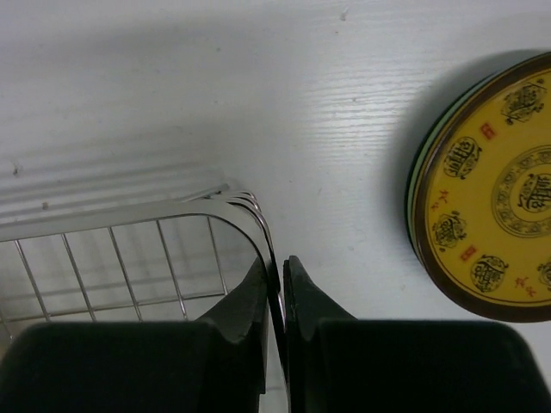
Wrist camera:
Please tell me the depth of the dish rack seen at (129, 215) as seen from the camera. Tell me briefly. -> Roughly 22.0 cm from the viewpoint.
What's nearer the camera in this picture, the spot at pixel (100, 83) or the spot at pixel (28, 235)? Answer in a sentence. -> That's the spot at pixel (100, 83).
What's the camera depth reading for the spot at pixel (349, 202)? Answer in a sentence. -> It's 21.5 cm away.
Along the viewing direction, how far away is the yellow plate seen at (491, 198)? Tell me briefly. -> Roughly 19.0 cm.
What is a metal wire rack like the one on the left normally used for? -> It is normally used for holding or draining things such as dishes.
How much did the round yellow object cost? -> I can't tell its price from the photo.
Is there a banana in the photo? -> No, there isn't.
